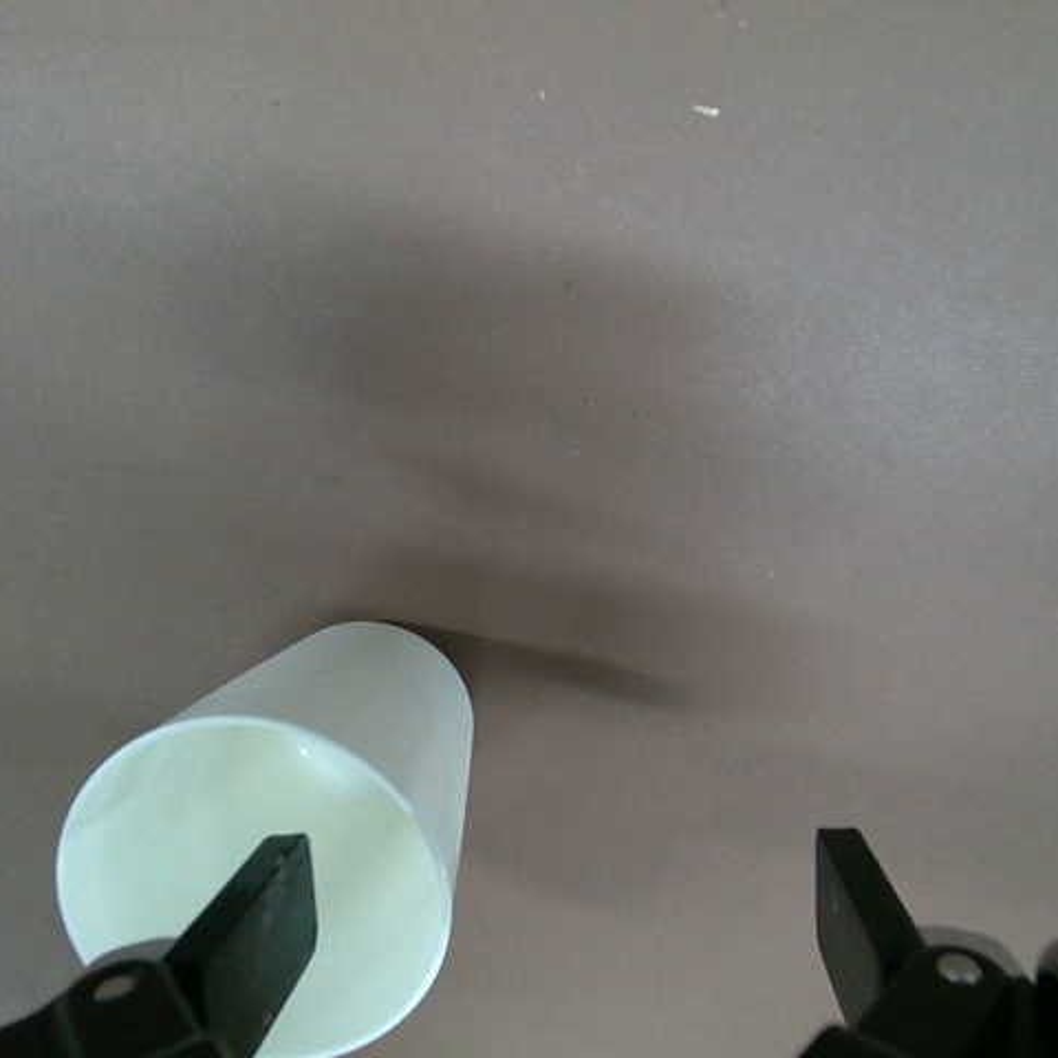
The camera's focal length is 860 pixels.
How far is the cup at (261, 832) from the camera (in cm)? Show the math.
Real size: about 7.2 cm
Opposite edges: (71, 810), (456, 855)
Size in the image = sqrt((456 - 71)^2 + (855 - 810)^2) = 388 px
Depth = focal length * real size / size in the image = 860 * 7.2 / 388 = 16.0 cm
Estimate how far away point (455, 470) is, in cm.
22.2
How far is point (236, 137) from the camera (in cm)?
20.6
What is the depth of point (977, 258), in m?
0.20
